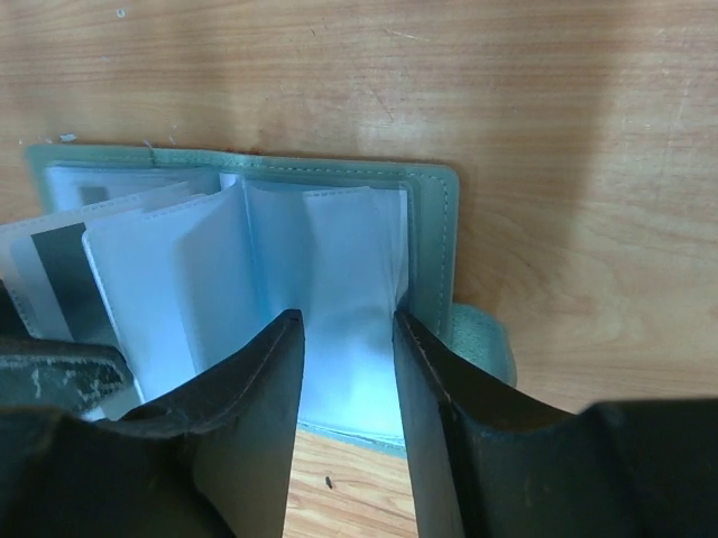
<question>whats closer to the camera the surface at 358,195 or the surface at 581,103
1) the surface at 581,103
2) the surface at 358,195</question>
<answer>1) the surface at 581,103</answer>
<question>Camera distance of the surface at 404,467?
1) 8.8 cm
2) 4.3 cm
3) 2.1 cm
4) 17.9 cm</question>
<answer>4) 17.9 cm</answer>
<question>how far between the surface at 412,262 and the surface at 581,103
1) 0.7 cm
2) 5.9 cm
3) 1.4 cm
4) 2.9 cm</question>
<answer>2) 5.9 cm</answer>
